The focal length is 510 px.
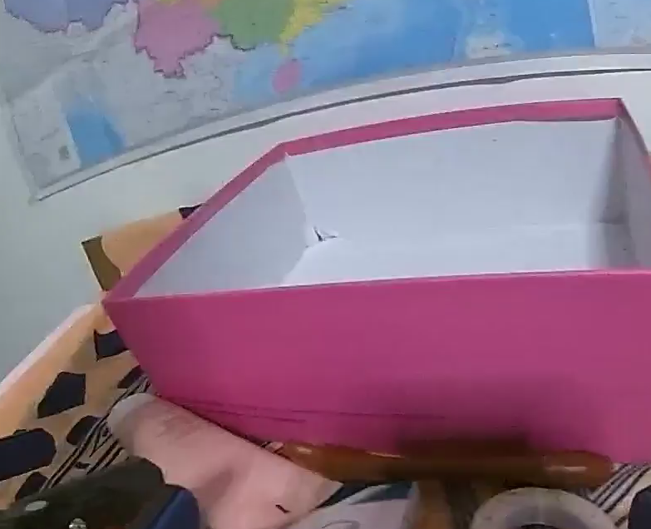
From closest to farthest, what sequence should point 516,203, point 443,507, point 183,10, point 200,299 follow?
point 443,507
point 200,299
point 516,203
point 183,10

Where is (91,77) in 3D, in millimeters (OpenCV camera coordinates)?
(-301, -243, 573)

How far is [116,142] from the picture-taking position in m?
0.606

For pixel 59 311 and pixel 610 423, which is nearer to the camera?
pixel 610 423

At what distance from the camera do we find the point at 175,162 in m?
0.581

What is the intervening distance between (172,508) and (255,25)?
465 millimetres

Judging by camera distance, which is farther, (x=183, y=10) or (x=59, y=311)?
(x=59, y=311)

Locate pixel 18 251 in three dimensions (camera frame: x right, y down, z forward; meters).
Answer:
(-0.582, -0.047, 0.844)

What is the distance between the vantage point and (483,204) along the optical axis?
0.408 metres

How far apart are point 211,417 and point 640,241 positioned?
28.6cm

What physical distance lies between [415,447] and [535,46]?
1.058 feet

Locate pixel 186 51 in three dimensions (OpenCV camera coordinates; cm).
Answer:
(-15.3, -22.9, 50.3)

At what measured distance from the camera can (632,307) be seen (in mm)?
153

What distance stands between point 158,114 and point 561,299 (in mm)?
517

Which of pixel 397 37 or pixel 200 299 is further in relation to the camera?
pixel 397 37

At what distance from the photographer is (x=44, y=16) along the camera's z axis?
0.558 metres

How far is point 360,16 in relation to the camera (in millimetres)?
415

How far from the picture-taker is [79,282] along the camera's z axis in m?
0.790

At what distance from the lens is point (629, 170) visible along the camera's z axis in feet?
1.004

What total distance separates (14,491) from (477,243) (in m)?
0.420

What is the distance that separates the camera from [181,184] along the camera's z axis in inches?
23.33

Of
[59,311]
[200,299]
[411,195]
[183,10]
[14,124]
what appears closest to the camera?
[200,299]

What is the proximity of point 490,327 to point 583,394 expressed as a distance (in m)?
0.049
